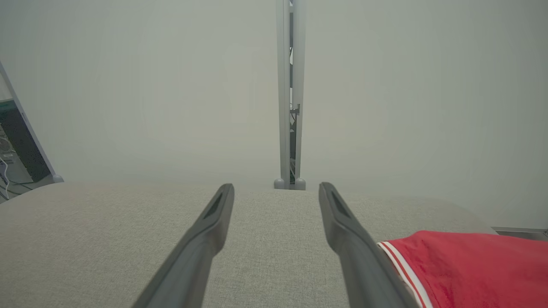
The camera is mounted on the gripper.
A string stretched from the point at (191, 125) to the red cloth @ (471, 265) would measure 74.4 centimeters.
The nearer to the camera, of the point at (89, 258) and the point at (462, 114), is the point at (89, 258).
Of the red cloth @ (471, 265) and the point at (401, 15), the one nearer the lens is the red cloth @ (471, 265).
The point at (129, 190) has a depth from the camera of 49.1 centimeters.
